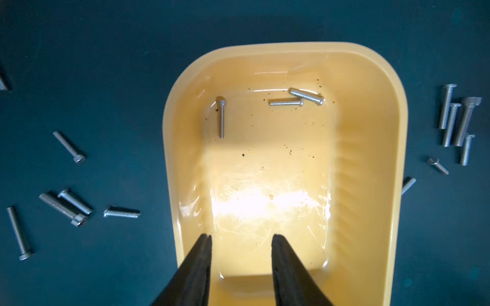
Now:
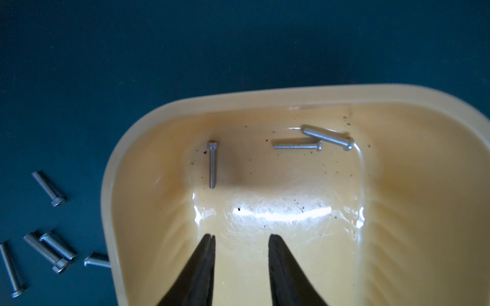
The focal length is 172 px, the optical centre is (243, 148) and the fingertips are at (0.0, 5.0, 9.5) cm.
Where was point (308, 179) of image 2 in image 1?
[294, 129]
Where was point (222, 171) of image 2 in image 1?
[229, 125]
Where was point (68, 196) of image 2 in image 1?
[87, 155]
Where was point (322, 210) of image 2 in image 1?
[303, 152]
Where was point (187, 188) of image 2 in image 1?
[203, 139]
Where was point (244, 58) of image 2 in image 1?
[247, 37]
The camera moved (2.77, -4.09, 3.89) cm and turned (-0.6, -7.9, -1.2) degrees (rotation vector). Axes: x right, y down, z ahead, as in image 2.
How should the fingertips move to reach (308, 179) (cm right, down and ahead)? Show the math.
Match in image 1: (294, 129)
Lens distortion: small
Without the rotation = (294, 129) rotated by (0.6, 7.9, 1.2) degrees = (322, 128)
Disparity in y = 128 - 179 = -51 px
Pixels from centre = 128 - 148 = -20 px
Depth = (focal length * move down - pixels from centre * move ahead) / disparity = (172 * (-4.09) - (-20) * 3.89) / (-51) = (-703.48 - (-77.8)) / (-51) = -625.68 / (-51) = 12.3 cm
Right of the camera = (x - centre x) * depth / focal length = (308 - 243) * 12.3 / 172 = 4.6 cm
Down from the camera = (y - centre y) * depth / focal length = (179 - 148) * 12.3 / 172 = 2.2 cm
From the fingertips = (right, down, depth) - fingertips = (4.6, 2.2, 12.3) - (0.0, 5.0, 9.5) = (4.6, -2.8, 2.8) cm
Between the fingers? no
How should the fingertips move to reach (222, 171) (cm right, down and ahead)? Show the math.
Match in image 1: (229, 125)
Lens distortion: small
Without the rotation = (229, 125) rotated by (0.6, 7.9, 1.2) degrees = (253, 123)
Disparity in y = 123 - 171 = -48 px
Pixels from centre = 123 - 148 = -25 px
Depth = (focal length * move down - pixels from centre * move ahead) / disparity = (172 * (-4.09) - (-25) * 3.89) / (-48) = (-703.48 - (-97.25)) / (-48) = -606.23 / (-48) = 12.6 cm
Right of the camera = (x - centre x) * depth / focal length = (222 - 243) * 12.6 / 172 = -1.5 cm
Down from the camera = (y - centre y) * depth / focal length = (171 - 148) * 12.6 / 172 = 1.7 cm
From the fingertips = (right, down, depth) - fingertips = (-1.5, 1.7, 12.6) - (0.0, 5.0, 9.5) = (-1.5, -3.3, 3.1) cm
Between the fingers? no
